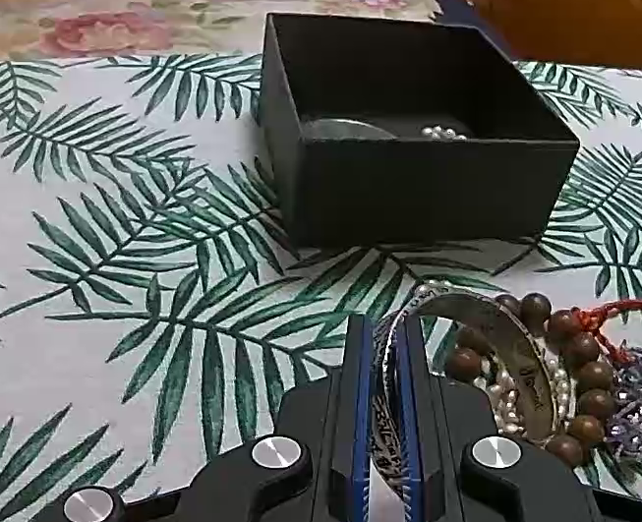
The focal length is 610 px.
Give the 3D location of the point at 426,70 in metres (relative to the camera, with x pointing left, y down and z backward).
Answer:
(-0.061, -0.112, -0.340)

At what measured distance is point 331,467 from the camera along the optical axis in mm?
85

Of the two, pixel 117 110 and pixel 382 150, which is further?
pixel 117 110

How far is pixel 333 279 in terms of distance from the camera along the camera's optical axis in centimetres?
25.1

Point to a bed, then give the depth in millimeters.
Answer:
(111,7), 1151 millimeters

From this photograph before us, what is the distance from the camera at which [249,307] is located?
0.23m

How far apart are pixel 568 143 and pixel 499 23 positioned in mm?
1971

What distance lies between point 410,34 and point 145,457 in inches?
10.36

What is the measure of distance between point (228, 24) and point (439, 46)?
3.001 feet

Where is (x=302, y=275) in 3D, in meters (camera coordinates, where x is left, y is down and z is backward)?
(0.008, 0.006, -0.250)

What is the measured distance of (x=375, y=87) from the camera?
1.119 ft

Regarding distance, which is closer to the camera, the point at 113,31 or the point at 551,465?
the point at 551,465

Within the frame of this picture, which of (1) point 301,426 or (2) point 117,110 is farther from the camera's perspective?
(2) point 117,110

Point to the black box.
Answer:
(416, 135)

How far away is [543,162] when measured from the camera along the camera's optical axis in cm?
24.9

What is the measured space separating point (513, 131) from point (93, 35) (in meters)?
0.98

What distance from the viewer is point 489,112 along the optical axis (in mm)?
325

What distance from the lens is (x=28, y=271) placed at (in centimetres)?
23.0

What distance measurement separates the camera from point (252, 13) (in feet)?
3.94

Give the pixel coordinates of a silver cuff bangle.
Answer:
(527,375)
